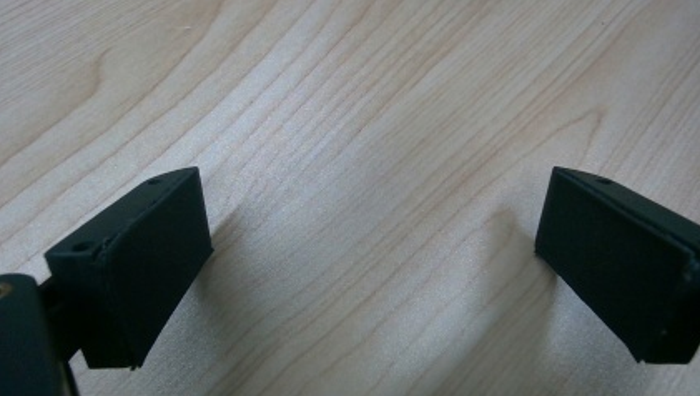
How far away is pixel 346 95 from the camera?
0.117 meters

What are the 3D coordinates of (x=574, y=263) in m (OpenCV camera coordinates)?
(0.049, 0.014, 0.078)

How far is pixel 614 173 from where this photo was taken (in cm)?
10.8

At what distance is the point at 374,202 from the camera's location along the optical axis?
0.103 metres

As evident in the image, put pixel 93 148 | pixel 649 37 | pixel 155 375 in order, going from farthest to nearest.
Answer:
pixel 649 37 → pixel 93 148 → pixel 155 375

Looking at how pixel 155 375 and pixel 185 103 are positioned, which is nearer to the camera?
pixel 155 375

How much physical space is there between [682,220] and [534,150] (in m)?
0.052

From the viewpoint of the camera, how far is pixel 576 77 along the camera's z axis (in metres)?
0.121

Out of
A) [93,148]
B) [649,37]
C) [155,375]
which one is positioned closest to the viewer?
[155,375]

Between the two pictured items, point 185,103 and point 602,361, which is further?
point 185,103

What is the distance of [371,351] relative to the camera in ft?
0.290

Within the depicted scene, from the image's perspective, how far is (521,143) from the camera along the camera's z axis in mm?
111

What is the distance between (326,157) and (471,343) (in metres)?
0.064

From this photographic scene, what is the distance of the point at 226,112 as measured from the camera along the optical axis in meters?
0.114

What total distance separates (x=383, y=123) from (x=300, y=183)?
0.032 metres

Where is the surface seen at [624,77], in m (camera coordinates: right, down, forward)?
(0.094, -0.041, 0.122)

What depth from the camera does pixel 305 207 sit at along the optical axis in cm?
10.3

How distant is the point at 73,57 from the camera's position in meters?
0.121

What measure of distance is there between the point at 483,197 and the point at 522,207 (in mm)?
12

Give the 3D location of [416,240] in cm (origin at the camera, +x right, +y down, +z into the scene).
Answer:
(1.8, 1.2, 9.9)

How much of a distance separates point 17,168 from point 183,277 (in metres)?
0.075

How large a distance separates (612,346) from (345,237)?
0.073m
